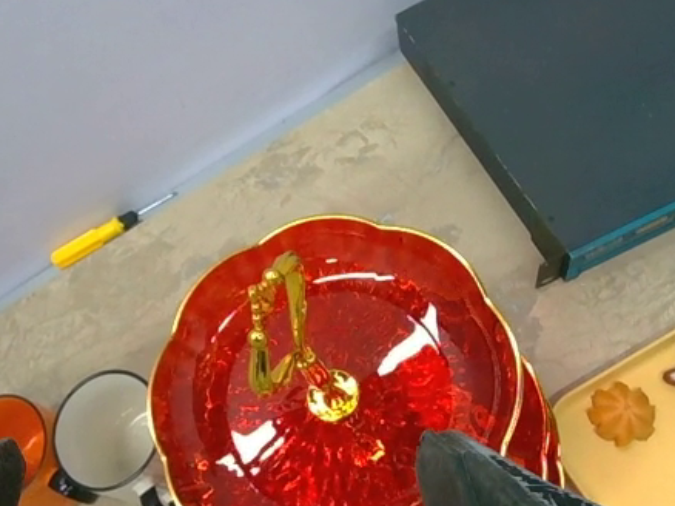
Copying the photo's arrangement of the gold handle @ (335, 391) and the orange mug @ (3, 417) onto a shelf, which side would the gold handle @ (335, 391) occupy, left or right?
Answer: right
Say someone nudges the orange mug @ (3, 417) straight toward the middle of the picture. Would it slide right or left?
Answer: right
If this were one lens of a stereo pair, which would show the smaller disparity between left and right images: the orange mug @ (3, 417) or the gold handle @ (335, 391)?
Answer: the orange mug
